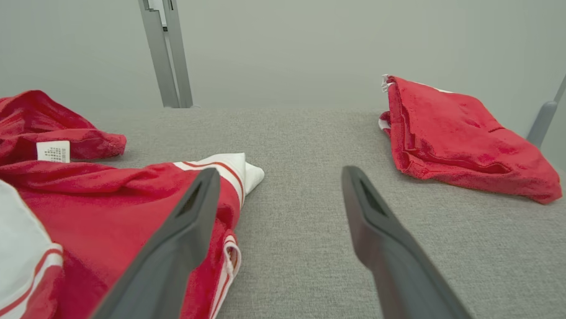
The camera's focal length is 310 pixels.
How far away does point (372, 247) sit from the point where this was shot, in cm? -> about 8.3 cm
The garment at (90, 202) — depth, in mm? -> about 254 mm
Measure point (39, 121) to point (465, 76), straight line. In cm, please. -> about 85.5 cm
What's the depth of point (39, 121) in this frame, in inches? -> about 11.4 in
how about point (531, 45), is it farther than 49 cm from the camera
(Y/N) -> Y
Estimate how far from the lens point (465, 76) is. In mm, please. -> about 762 mm
